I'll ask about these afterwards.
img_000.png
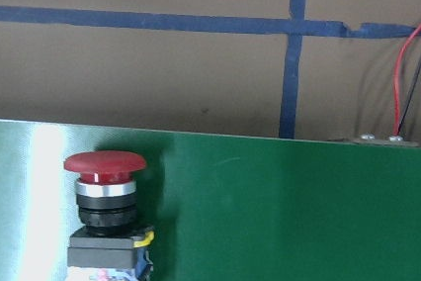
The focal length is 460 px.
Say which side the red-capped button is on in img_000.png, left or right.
left
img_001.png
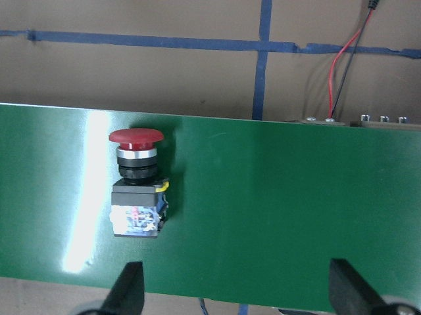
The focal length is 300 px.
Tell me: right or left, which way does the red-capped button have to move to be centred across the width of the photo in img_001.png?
right
